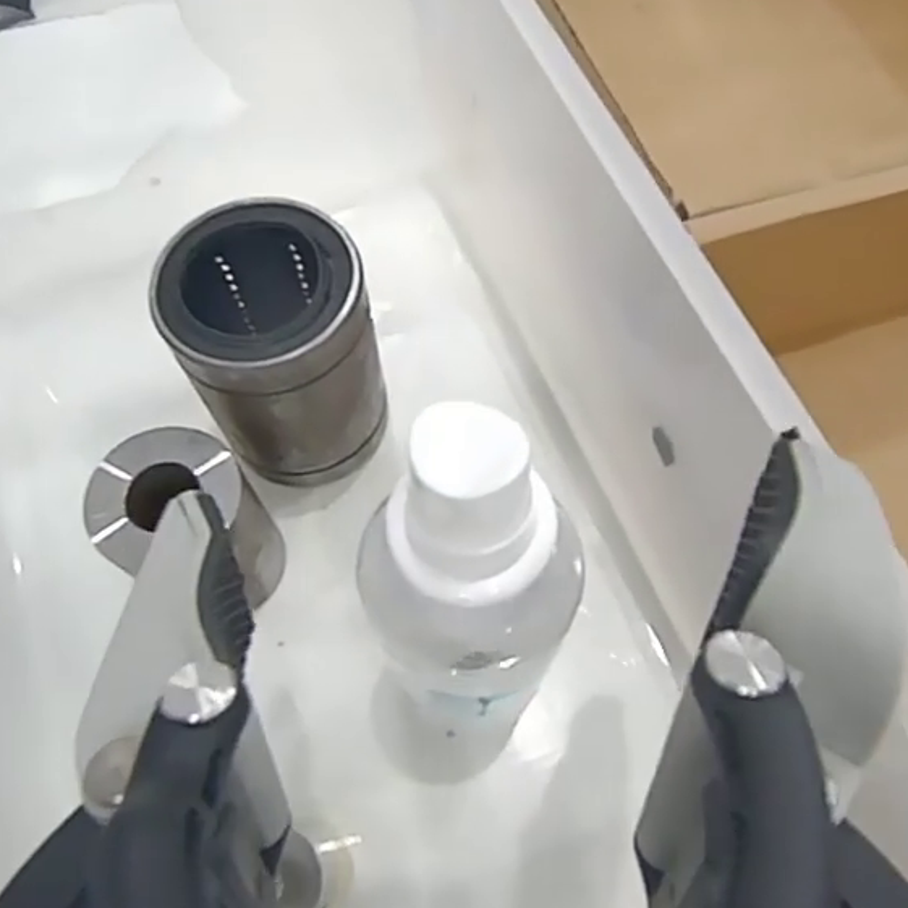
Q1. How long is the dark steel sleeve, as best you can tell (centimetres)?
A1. 7.8 cm.

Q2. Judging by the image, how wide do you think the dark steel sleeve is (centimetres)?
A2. 4.7 cm.

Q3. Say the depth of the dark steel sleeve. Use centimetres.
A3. 17.8 cm.

